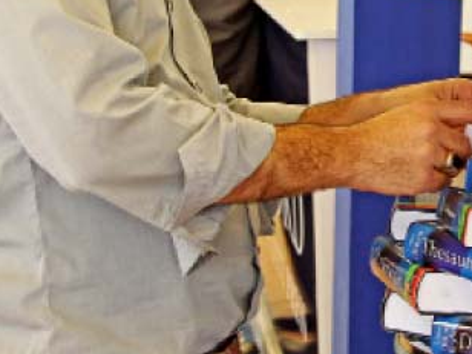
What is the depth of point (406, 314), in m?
1.99
